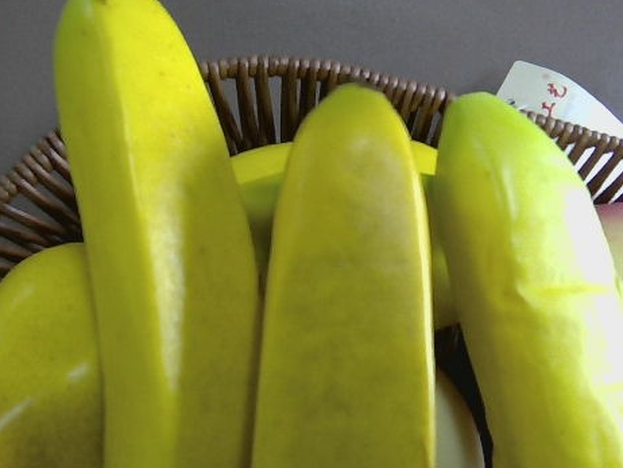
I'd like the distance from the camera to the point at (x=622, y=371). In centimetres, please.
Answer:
13.9 cm
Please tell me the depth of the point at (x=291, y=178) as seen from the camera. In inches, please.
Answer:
5.5 in
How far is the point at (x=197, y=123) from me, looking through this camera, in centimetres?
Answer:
15.6 cm
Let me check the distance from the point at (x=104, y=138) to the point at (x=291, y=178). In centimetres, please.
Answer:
4.5 cm
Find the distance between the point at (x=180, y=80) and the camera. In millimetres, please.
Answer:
158 mm
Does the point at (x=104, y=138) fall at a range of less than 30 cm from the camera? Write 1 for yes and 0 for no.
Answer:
1
